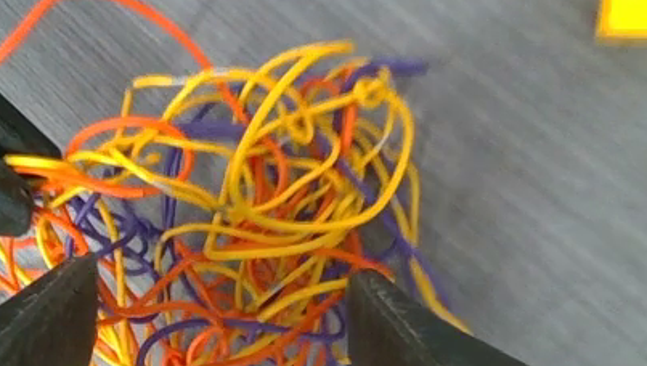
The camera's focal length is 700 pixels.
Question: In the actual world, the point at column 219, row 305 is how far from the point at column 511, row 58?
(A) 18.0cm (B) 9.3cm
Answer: B

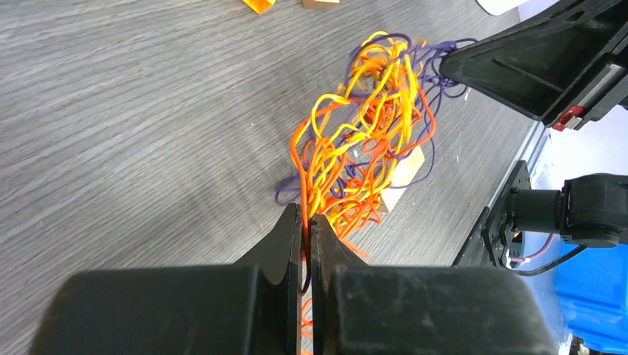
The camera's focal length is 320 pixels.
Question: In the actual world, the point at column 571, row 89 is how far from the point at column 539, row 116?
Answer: 2.4cm

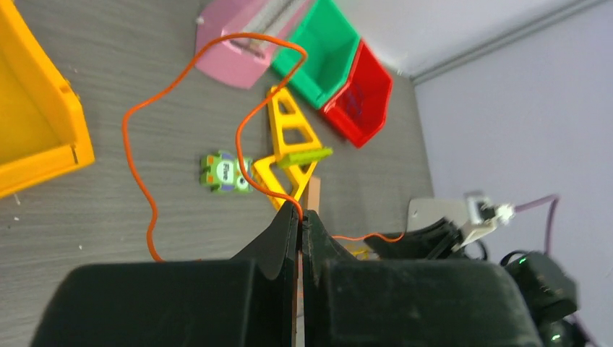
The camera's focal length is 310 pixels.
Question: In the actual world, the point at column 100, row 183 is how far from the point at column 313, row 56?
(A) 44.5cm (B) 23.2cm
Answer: A

